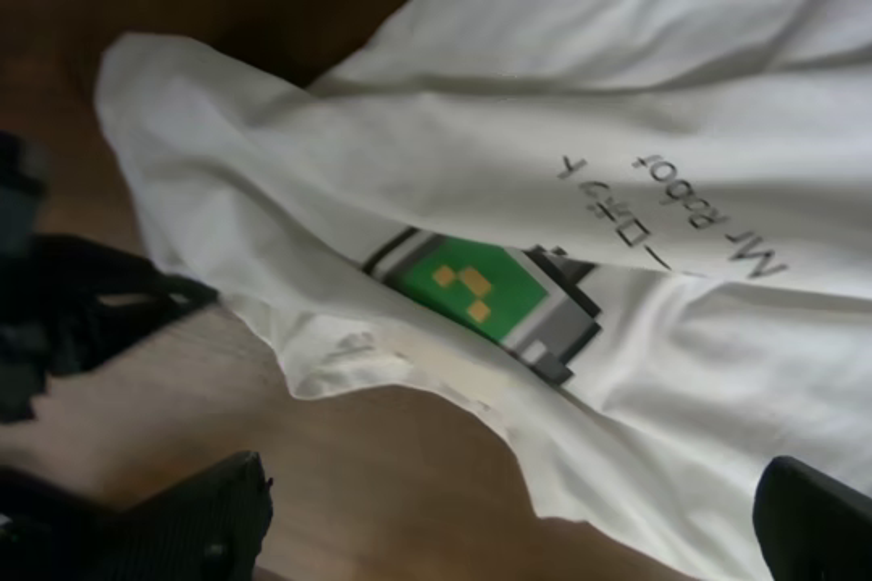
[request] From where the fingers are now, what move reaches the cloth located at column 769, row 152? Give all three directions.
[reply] 11.2 cm to the right, 3.0 cm up and 16.3 cm forward from the fingertips.
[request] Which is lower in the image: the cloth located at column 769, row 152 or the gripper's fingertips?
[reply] The gripper's fingertips are lower in the image.
